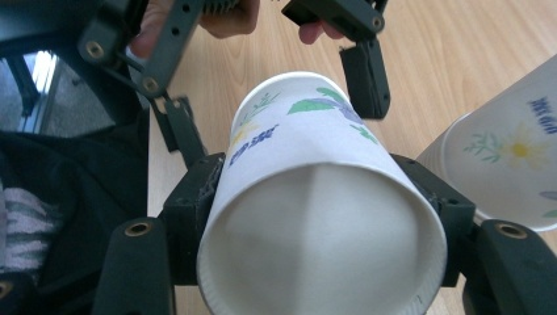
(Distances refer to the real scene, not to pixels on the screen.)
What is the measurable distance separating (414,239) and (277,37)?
1.030 ft

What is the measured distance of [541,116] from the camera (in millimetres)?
104

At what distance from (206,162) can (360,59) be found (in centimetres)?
9.7

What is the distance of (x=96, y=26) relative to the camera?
0.368ft

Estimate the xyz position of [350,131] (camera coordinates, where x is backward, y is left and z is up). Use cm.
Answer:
(-7.4, -1.9, 0.7)

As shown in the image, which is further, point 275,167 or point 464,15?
point 464,15

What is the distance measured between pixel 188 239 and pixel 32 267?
28.9 centimetres

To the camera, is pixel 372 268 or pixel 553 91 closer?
pixel 372 268

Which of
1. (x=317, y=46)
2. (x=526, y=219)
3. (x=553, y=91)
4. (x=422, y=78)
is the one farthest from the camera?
(x=317, y=46)

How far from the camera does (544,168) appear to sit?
10.9cm

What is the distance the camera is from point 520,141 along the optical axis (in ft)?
0.37

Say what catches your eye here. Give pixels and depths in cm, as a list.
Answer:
- paper cup [315, 217]: 7.3 cm

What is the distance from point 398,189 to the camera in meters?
0.07

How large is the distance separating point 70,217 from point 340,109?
32.6cm

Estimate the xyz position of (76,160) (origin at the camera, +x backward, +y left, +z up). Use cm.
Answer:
(-33.1, 23.5, -0.4)

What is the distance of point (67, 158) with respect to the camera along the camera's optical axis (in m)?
0.33

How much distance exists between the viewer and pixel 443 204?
0.07 meters

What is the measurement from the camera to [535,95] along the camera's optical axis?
0.352 feet
